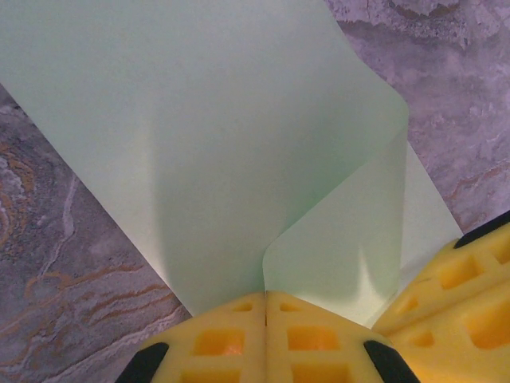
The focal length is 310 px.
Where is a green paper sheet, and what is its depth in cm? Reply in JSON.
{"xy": [209, 119], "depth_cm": 9.2}
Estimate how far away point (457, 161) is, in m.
0.129
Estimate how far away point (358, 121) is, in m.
0.110
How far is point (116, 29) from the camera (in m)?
0.086
